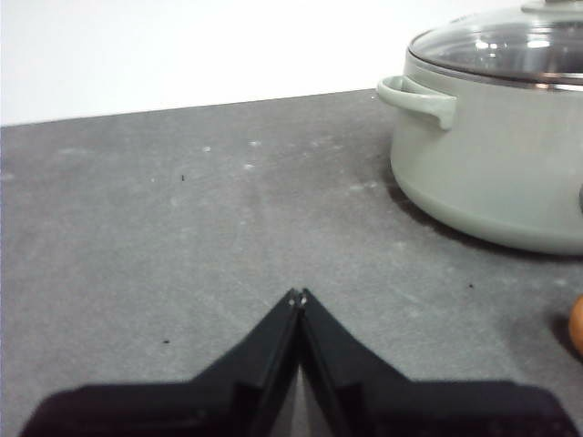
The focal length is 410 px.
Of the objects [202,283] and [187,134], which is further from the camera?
[187,134]

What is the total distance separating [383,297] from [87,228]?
0.279 meters

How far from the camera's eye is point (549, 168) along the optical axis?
272 millimetres

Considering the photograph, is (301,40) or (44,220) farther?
(301,40)

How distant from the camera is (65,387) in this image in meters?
0.246

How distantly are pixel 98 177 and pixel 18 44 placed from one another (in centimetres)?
29.6

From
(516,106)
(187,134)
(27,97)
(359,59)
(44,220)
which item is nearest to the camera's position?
(516,106)

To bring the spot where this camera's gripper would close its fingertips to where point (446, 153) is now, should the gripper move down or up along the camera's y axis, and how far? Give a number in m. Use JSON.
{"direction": "up", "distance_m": 0.077}

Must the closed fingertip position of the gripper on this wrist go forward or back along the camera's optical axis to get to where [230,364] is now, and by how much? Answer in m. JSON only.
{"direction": "back", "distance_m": 0.048}

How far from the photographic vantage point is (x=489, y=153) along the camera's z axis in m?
0.289

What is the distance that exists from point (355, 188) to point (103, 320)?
0.881 ft

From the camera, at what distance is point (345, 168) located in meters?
0.481

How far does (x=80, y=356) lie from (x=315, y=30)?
2.041ft

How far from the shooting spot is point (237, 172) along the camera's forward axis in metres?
0.483

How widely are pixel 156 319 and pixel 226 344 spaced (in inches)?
2.28

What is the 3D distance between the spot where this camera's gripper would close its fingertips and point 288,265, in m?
0.202

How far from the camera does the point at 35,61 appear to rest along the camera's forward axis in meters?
0.622

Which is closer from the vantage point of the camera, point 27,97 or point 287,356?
point 287,356

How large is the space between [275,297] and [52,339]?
0.497ft

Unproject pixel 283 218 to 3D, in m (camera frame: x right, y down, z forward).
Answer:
(-0.014, -0.001, 0.394)

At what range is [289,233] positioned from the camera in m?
0.372

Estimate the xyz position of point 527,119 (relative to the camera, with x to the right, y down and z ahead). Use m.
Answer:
(0.146, -0.063, 0.265)

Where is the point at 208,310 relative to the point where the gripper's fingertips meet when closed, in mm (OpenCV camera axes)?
(-64, 39, 162)

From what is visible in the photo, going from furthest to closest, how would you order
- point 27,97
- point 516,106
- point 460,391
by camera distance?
point 27,97, point 516,106, point 460,391

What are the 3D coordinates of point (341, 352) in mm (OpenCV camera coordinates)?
(9, 29, 89)

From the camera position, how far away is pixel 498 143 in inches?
11.10

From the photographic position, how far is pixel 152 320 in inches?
11.37
